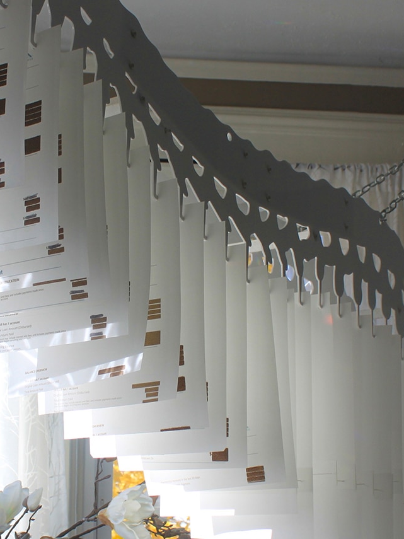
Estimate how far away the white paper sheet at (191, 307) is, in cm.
104.6
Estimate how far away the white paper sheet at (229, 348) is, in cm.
115.6
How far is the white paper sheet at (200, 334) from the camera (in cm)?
110.4
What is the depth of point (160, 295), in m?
0.999
